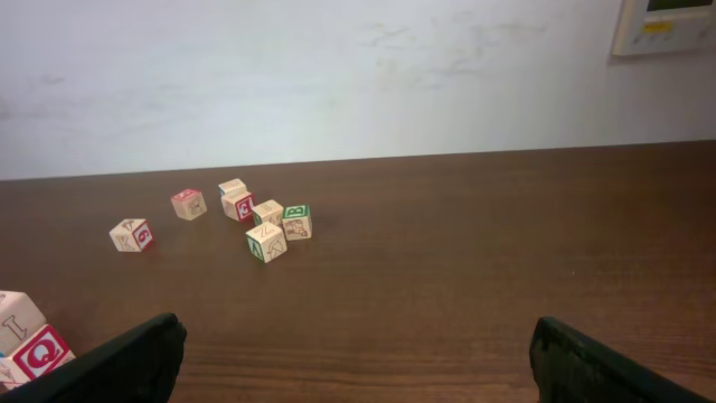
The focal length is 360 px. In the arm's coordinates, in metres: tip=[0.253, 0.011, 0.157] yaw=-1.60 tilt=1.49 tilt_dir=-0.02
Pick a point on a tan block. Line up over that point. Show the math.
Tan block: pixel (266, 240)
Where the gripper would land: below the picture
Error right in the picture ≈ -0.109 m
Error up in the picture ≈ 0.253 m
Picture right, in the arm's axes = (cos(yaw), sin(yaw)) = (cos(-1.60), sin(-1.60)) = (-0.029, -1.000)
Picture up, in the arm's axes = (-sin(yaw), cos(yaw)) = (1.000, -0.029)
Move = error right × picture right + error up × picture up = -0.109 × (-0.029, -1.000) + 0.253 × (1.000, -0.029) = (0.256, 0.102) m
Target = tip + move = (0.253, 0.011) + (0.256, 0.102) = (0.509, 0.113) m
Distance to move = √(0.256² + 0.102²) = 0.276 m
Lined up to begin with (within 0.02 m)? 0.276 ≥ 0.02, so no
